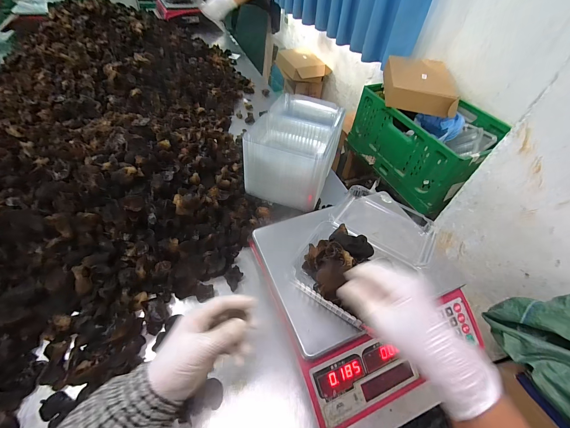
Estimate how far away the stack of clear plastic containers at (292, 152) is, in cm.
62.9
